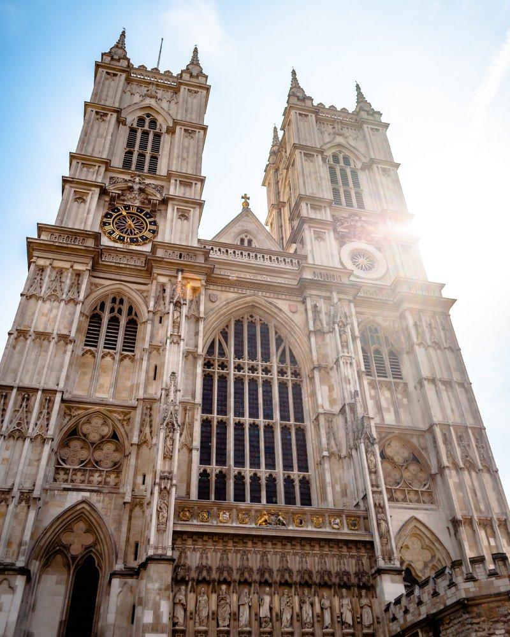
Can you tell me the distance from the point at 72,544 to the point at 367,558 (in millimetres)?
9140

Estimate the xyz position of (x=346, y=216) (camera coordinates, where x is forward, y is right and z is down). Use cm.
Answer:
(3189, 490, -544)

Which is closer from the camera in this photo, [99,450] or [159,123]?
[99,450]

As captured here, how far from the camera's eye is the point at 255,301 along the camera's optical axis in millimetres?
26297

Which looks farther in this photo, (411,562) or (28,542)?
(411,562)

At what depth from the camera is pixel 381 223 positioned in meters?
32.3

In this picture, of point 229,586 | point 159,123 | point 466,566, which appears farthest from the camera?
point 159,123

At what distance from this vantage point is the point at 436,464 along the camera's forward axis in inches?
910

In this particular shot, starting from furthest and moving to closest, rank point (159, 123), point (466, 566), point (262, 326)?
1. point (159, 123)
2. point (262, 326)
3. point (466, 566)

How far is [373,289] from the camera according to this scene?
29109 mm

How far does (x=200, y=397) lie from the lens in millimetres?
22203

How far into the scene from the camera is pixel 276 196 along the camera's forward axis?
38906 mm

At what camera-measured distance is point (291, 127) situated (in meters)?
36.4

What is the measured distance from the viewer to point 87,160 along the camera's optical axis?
28484mm

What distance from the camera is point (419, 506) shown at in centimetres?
2220

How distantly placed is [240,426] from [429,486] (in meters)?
7.70

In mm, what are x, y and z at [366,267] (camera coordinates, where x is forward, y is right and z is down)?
(30234, 5647, -2605)

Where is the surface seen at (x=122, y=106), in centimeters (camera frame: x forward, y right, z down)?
(3256, -723, -1162)

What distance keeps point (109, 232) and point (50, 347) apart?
7.11m

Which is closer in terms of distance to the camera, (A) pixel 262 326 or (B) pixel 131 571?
(B) pixel 131 571

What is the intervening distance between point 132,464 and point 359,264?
629 inches

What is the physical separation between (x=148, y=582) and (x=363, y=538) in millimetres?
6782

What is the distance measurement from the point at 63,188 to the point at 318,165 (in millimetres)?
14106
